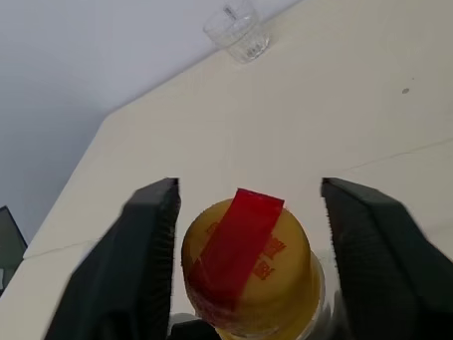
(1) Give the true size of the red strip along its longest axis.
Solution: roughly 25 mm
